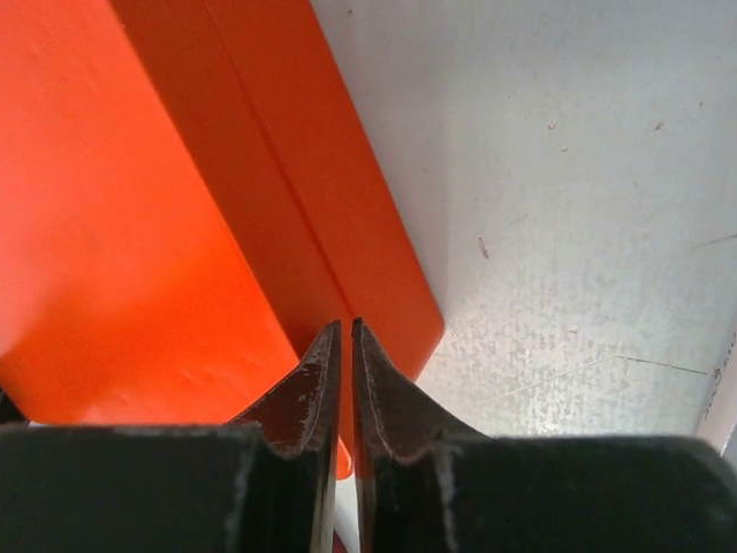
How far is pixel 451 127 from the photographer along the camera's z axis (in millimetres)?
169

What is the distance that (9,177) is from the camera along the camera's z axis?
176mm

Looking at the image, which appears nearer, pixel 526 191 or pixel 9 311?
pixel 526 191

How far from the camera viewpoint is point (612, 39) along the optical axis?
0.137 meters

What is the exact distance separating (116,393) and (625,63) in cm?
24.4

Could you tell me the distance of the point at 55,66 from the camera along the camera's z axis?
131mm

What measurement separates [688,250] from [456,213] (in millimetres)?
74

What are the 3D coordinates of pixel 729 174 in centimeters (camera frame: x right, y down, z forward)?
(10.0, -2.8, 14.1)

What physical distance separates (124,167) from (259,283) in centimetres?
5.1

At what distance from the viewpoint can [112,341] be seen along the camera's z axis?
0.205 m

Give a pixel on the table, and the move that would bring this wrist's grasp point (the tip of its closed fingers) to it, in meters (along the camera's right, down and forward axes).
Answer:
(595, 230), offset (0.082, -0.032, 0.016)

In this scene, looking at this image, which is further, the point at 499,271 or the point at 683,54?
the point at 499,271

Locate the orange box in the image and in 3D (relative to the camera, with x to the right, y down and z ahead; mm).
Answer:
(89, 207), at (-92, -23, 160)

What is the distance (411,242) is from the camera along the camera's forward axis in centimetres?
20.0

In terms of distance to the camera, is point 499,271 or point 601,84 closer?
point 601,84

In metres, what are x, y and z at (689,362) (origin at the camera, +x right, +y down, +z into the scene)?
(0.110, 0.029, 0.173)

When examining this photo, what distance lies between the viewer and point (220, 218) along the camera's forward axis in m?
0.130

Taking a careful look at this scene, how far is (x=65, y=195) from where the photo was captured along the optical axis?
6.42 inches
